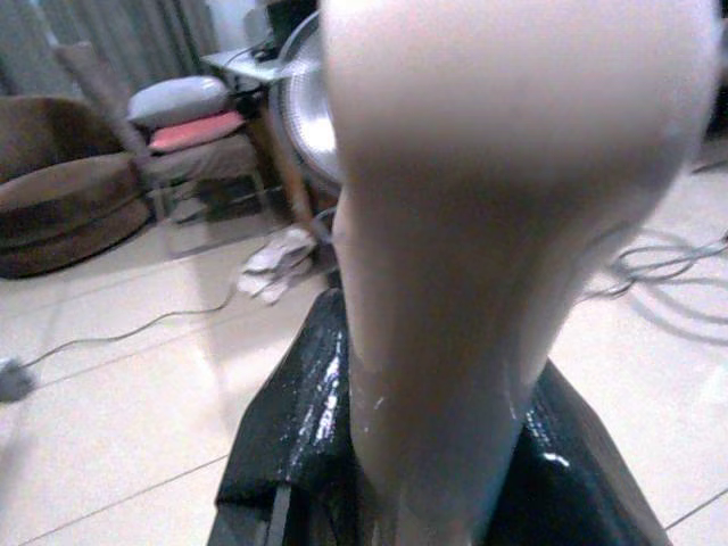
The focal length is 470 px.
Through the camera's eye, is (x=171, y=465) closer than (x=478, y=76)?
No

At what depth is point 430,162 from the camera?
5.4 centimetres

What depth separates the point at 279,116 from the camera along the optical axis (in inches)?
38.86

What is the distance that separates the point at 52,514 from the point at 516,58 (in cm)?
117.3

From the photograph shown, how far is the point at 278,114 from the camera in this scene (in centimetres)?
98.6

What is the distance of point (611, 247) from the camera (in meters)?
0.063

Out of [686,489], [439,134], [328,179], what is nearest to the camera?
[439,134]

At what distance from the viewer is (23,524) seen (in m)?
0.898

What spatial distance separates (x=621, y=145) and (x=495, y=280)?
23 mm

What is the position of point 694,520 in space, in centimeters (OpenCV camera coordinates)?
(53.8, 40.7, 76.3)

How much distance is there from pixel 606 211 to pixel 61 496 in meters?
1.186

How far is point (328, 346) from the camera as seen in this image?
0.066 m

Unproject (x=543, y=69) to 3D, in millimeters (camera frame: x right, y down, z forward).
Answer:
(21, -24, 55)

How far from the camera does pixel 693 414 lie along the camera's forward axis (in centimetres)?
89.6

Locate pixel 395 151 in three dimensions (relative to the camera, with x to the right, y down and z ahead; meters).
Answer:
(0.003, -0.015, 0.055)

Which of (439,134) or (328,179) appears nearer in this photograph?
(439,134)

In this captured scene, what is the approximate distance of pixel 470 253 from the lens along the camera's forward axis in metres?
0.056

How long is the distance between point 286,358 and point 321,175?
0.992 m

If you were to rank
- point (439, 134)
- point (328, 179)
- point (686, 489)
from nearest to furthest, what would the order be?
point (439, 134) → point (686, 489) → point (328, 179)

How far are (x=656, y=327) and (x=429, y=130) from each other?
1.246 m

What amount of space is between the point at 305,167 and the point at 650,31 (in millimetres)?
1008

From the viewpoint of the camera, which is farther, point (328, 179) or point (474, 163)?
point (328, 179)

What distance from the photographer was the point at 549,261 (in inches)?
2.29
